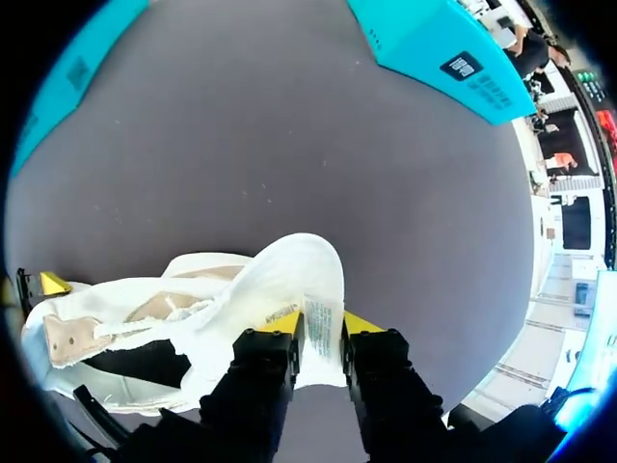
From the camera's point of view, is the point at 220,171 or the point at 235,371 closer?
the point at 235,371

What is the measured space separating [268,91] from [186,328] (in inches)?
8.09

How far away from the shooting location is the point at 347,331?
9.2cm

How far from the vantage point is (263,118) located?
0.474 feet

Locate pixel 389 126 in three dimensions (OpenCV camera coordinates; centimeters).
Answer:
(7.2, -11.7, 18.4)

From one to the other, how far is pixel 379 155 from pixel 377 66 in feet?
0.461

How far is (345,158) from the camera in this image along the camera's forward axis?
168 mm

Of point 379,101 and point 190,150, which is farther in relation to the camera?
point 379,101

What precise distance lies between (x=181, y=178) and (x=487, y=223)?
1.312ft

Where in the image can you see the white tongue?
(307,275)

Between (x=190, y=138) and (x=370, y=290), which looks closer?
(x=190, y=138)

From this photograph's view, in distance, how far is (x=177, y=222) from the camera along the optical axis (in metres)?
0.125

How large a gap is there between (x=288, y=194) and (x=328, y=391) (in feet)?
0.636

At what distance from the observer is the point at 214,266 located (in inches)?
5.04

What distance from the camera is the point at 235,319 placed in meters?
0.120

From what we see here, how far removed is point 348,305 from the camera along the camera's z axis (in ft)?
0.557

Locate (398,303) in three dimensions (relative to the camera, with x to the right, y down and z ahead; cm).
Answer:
(7.7, 6.7, 18.8)

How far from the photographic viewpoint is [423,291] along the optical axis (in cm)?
19.9
